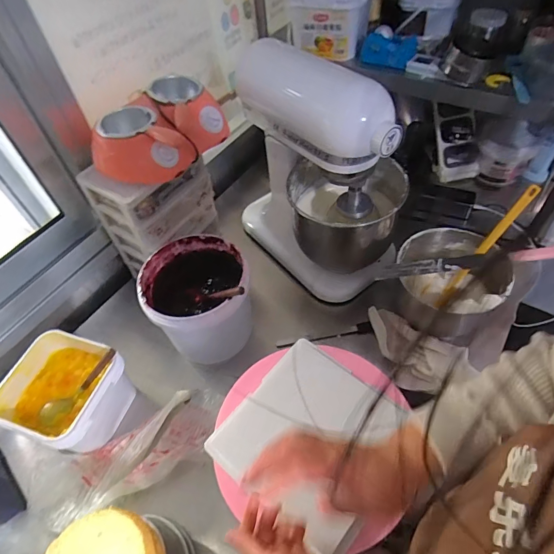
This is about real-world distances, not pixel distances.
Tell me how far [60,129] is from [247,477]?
66.2cm

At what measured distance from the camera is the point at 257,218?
0.95m

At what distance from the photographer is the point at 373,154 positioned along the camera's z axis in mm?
613

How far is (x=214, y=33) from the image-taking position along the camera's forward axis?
2.983 ft

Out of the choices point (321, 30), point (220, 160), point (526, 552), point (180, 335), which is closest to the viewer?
point (526, 552)

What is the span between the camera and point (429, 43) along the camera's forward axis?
839 mm

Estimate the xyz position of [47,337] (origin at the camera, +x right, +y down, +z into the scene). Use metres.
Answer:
(-0.401, 0.105, 0.679)

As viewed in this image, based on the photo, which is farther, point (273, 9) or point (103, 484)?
point (273, 9)

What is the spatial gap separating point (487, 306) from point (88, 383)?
2.281ft

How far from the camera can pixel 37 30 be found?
0.59 m

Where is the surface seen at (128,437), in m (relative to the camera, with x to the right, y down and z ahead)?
(-0.264, 0.284, 0.690)

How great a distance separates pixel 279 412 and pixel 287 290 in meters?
0.48

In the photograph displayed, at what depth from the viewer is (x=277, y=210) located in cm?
93.2

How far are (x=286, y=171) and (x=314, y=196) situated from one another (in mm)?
82

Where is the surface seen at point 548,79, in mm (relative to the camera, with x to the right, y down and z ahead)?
(496, -361, 710)

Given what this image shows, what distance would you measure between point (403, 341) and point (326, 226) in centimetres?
27.5

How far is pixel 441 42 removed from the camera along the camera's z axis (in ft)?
2.70

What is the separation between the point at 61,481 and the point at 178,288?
378 millimetres

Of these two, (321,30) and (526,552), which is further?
(321,30)

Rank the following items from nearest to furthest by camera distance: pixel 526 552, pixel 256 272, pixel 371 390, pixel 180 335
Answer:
pixel 526 552
pixel 371 390
pixel 180 335
pixel 256 272

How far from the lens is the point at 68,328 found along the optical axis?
2.935ft

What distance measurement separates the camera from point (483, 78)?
0.74 m

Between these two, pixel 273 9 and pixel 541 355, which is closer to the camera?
pixel 541 355
